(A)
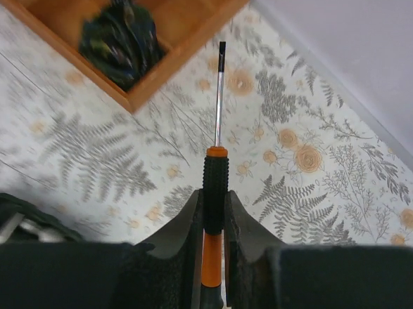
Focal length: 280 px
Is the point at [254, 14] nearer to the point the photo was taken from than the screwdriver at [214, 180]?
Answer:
No.
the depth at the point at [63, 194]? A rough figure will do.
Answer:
34 cm.
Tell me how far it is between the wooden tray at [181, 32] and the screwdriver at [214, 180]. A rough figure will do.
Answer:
33 cm.
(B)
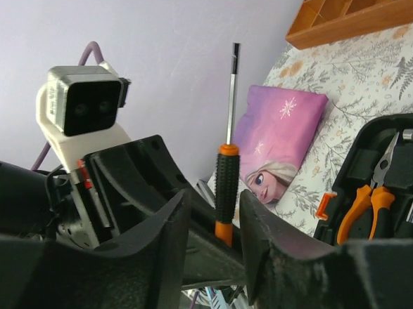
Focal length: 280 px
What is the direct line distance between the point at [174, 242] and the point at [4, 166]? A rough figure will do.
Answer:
17 cm.
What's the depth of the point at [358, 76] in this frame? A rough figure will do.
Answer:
43 cm.
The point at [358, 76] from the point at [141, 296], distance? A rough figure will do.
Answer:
48 cm.
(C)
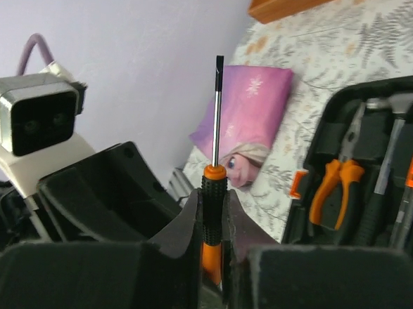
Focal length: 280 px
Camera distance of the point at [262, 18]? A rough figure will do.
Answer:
58 cm.
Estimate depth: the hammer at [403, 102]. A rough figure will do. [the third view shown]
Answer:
26 cm.
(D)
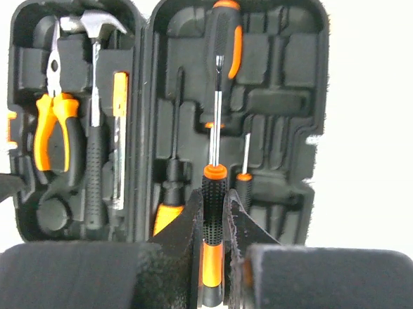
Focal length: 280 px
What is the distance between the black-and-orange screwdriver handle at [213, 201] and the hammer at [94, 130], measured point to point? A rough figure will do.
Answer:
18 cm.
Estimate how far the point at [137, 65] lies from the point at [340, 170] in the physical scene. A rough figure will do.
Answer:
19 cm.
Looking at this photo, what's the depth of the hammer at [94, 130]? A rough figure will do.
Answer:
27 cm.
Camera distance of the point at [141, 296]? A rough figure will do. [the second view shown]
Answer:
6 cm.
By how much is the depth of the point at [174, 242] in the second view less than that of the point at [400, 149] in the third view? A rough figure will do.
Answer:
14 cm.
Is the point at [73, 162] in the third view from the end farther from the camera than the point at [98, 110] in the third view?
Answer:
No.
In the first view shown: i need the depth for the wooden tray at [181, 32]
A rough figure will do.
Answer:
40 cm.
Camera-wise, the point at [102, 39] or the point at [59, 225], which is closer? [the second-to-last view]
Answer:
The point at [59, 225].
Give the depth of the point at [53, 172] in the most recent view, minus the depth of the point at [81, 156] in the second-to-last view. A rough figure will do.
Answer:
10 cm.
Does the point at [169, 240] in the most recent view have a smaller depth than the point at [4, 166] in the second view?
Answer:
Yes.
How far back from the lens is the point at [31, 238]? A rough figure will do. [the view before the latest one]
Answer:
22 cm.
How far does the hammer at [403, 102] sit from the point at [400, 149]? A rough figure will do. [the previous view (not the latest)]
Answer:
5 cm.
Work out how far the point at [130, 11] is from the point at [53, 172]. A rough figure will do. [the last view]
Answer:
18 cm.
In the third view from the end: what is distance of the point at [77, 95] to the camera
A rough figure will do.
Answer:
18 cm.
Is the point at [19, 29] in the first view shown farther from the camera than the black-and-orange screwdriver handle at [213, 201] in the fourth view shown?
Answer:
Yes.
